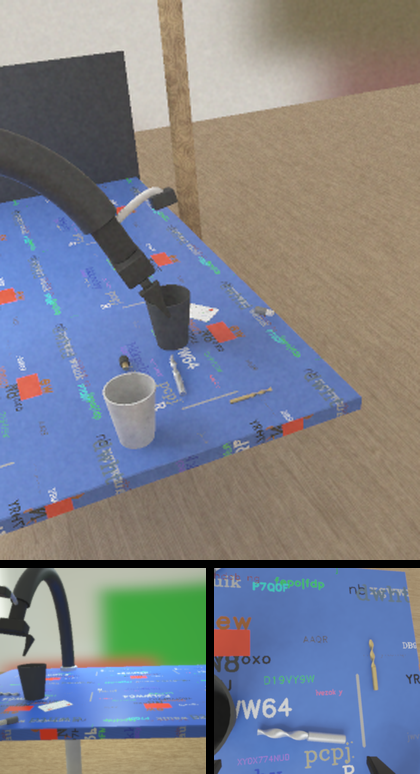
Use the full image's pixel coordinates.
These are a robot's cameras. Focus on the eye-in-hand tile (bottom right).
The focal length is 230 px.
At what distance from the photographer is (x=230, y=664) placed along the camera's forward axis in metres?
0.307

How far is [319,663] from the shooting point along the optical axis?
0.332 m

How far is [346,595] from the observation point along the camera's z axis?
1.192 ft

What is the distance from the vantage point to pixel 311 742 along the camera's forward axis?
307mm

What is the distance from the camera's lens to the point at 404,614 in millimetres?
377

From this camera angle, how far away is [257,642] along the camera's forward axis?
0.321 meters

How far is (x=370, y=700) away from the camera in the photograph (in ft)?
1.100

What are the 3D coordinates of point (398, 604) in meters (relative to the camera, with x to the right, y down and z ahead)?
(0.137, -0.111, 0.379)

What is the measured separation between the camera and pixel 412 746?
0.333 metres

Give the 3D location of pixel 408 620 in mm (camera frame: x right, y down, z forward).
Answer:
(152, -84, 376)

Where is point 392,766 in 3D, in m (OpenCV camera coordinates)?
(0.107, 0.136, 0.321)

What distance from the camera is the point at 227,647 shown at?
31.1 cm
